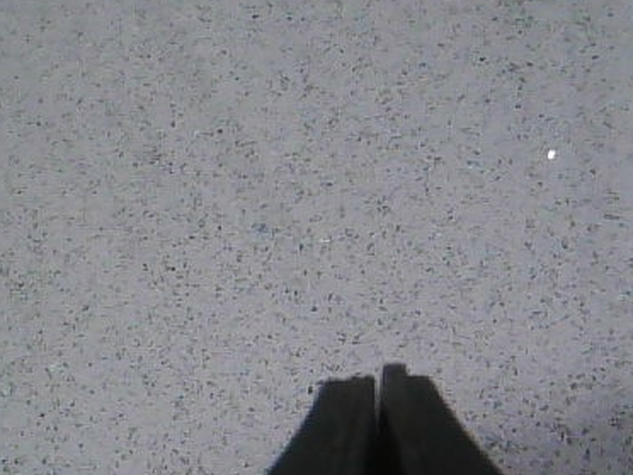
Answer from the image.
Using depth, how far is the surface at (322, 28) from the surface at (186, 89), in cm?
8.4 centimetres
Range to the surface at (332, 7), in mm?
468 millimetres
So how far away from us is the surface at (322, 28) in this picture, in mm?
464 millimetres
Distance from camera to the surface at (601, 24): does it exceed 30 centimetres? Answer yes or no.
yes
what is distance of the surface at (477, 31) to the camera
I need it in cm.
42.9 centimetres
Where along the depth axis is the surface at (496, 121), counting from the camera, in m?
0.400 metres
